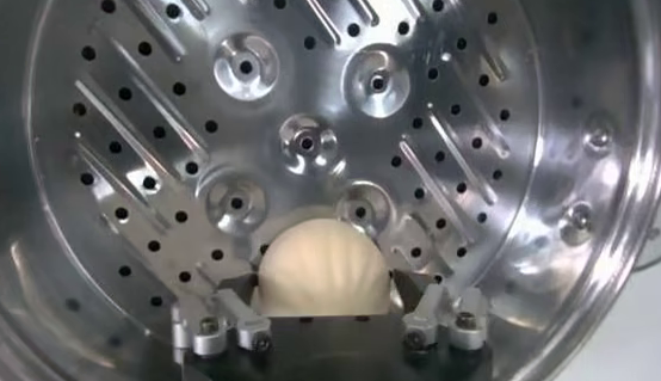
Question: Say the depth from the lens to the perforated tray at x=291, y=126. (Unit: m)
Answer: The perforated tray at x=291, y=126 sits about 0.217m away.

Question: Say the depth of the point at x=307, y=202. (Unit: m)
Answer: The point at x=307, y=202 sits about 0.227m away.

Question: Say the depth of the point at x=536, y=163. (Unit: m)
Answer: The point at x=536, y=163 sits about 0.245m away.

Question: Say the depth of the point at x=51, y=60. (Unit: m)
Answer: The point at x=51, y=60 sits about 0.184m away.

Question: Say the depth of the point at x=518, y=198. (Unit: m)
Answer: The point at x=518, y=198 sits about 0.250m away.

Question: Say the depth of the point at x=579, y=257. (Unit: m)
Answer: The point at x=579, y=257 sits about 0.198m away.

